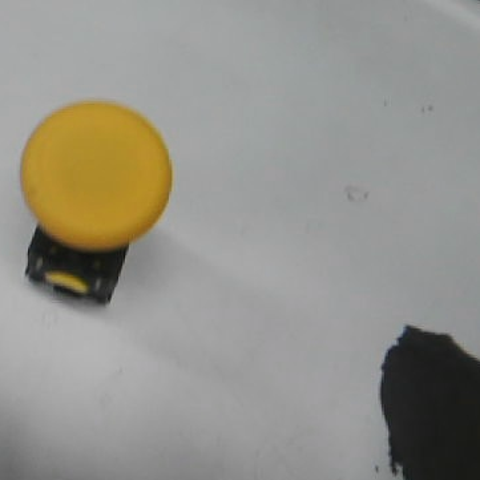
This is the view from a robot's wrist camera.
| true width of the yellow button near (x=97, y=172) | 1.5 inches |
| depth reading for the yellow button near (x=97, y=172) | 6.4 inches |
